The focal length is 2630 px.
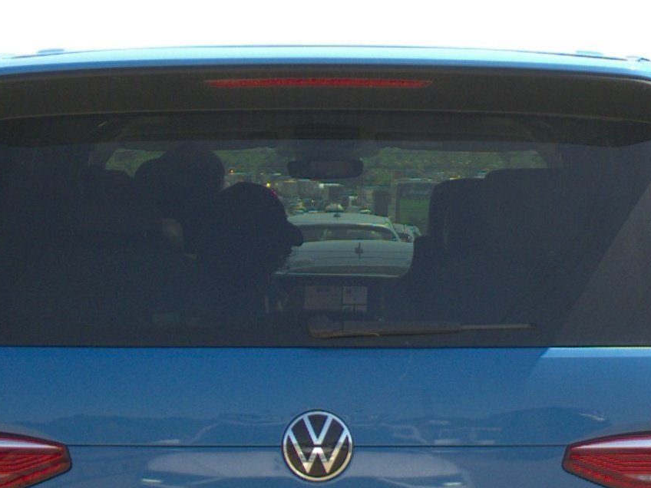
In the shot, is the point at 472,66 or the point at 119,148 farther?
the point at 472,66

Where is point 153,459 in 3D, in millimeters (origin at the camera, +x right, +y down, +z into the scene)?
(-314, 390, 4806)

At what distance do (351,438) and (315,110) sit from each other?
61cm

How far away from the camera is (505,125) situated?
4944 mm

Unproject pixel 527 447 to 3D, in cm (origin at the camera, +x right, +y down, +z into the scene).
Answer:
(37, 37, 481)

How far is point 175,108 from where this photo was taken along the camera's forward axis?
15.9ft

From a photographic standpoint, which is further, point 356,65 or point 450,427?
point 356,65

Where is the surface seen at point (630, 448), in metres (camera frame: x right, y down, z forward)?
(0.55, 0.37, 4.77)

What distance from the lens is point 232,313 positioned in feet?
15.8

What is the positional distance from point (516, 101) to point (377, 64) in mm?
551

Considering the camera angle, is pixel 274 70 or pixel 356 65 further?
pixel 356 65

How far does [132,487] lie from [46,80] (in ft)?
2.60

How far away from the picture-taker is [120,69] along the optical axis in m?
5.64

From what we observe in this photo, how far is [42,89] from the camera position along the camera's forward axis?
4890mm

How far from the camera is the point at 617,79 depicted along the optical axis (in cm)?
509

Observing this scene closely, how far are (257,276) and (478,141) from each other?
482mm

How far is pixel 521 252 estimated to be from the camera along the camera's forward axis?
499 centimetres

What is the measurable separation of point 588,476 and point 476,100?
717mm

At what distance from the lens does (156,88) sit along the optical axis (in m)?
4.82

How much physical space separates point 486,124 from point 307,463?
2.34ft

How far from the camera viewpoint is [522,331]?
4.94 m
